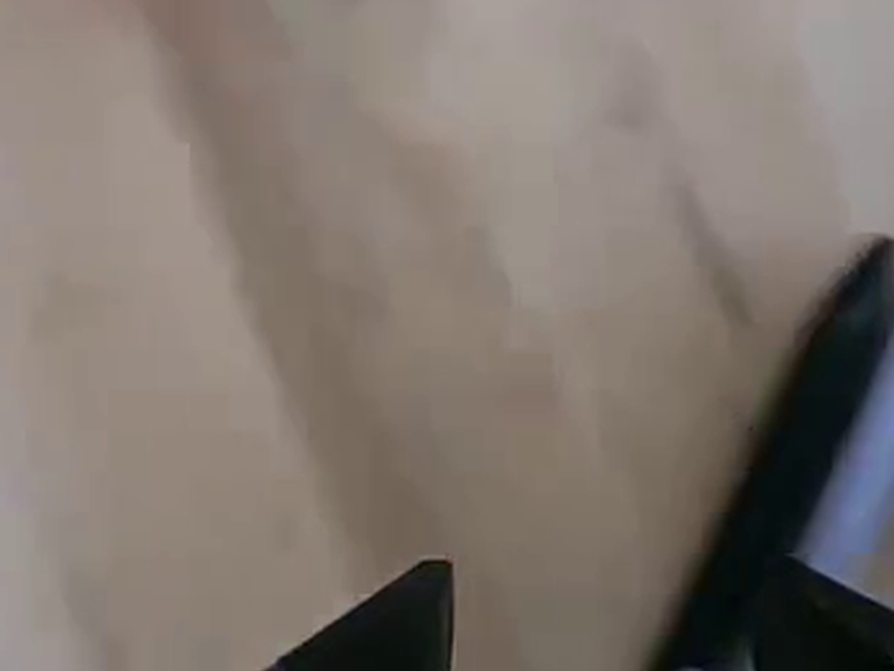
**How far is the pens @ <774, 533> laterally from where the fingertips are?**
right by 0.026 meters

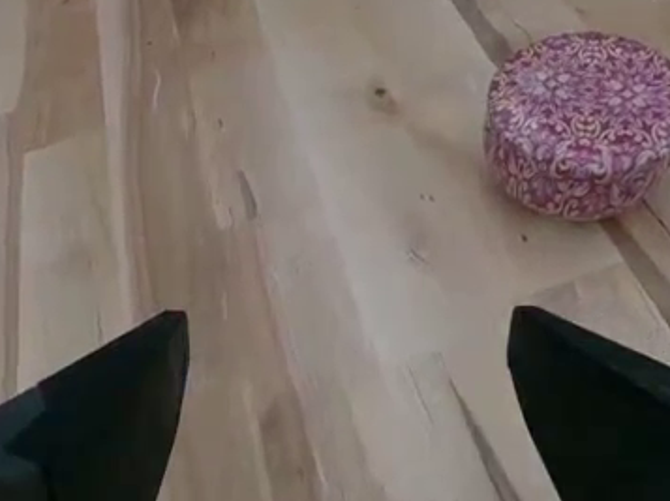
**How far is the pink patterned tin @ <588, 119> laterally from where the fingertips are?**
right by 0.082 meters

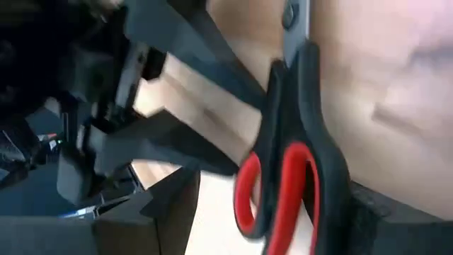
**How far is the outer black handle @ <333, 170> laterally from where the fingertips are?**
right by 0.021 meters

